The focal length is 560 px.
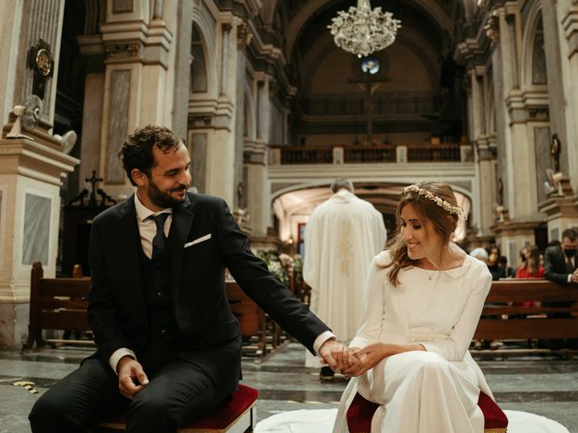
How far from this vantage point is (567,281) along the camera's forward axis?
244 inches

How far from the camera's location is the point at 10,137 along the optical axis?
6404 mm

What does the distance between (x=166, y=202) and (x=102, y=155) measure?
876 centimetres

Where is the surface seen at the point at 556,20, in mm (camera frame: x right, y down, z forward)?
(5187, -3801, 10856)

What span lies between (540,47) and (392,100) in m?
16.1

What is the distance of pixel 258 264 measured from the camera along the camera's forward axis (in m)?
2.36

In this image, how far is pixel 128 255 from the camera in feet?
7.32

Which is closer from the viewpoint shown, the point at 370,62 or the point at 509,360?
the point at 509,360

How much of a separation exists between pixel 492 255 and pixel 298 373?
519 cm

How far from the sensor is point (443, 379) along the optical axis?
2034 mm

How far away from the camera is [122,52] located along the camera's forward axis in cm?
1058

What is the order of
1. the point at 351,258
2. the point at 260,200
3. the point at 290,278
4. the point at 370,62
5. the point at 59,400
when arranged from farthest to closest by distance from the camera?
the point at 370,62
the point at 260,200
the point at 290,278
the point at 351,258
the point at 59,400

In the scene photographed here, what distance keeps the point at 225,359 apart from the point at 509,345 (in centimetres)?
696

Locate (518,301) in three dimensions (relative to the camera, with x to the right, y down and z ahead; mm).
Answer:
(2559, 950, 6236)

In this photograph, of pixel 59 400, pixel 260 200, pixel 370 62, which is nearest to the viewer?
pixel 59 400

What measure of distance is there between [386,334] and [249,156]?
1855 cm

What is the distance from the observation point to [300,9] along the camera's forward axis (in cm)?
2747

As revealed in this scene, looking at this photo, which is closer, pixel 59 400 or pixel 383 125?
pixel 59 400

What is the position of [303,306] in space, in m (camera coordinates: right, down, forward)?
(0.06, 0.37, 2.28)

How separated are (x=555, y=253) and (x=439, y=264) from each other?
14.9 feet

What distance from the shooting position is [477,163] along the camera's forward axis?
65.7 ft

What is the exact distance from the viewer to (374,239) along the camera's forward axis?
607 cm
